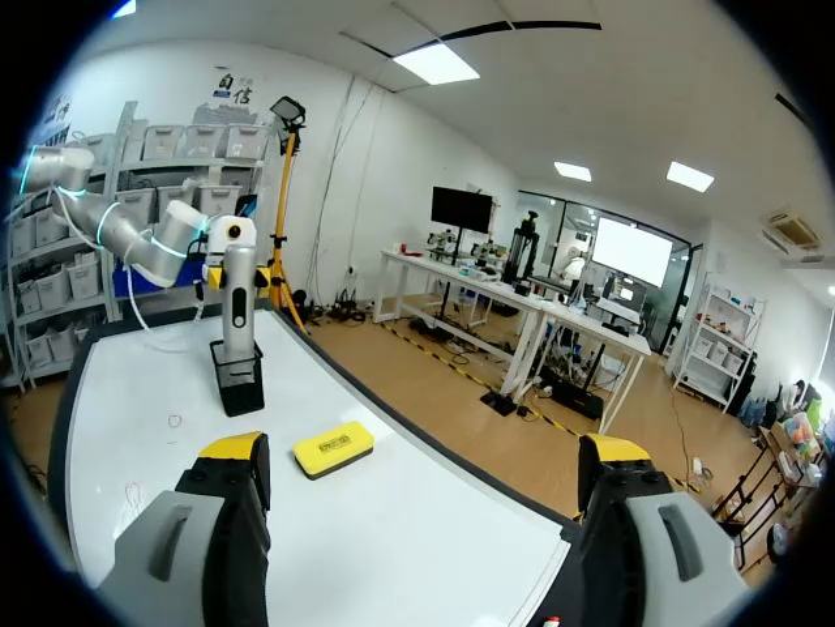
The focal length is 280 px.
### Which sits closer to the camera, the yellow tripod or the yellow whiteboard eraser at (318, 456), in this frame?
The yellow whiteboard eraser

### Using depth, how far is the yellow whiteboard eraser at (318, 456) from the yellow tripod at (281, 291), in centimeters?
180.6cm

